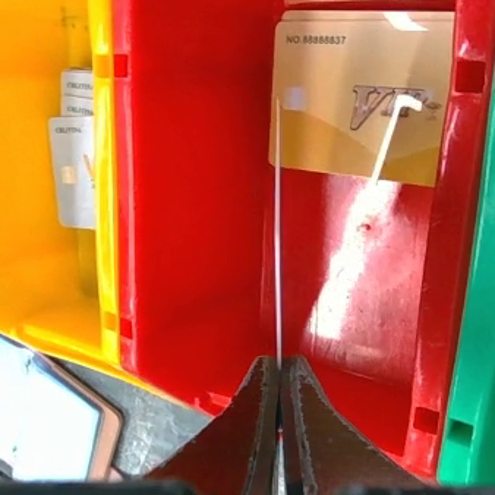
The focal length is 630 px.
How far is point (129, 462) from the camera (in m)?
0.371
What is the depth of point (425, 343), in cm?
16.7
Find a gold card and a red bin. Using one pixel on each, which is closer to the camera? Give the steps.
Gold card: pixel (360, 62), depth ~ 22.2 cm
Red bin: pixel (374, 255), depth ~ 25.2 cm
Compare the depths: 22.2 < 25.2
Closer: gold card
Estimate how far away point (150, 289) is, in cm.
22.6
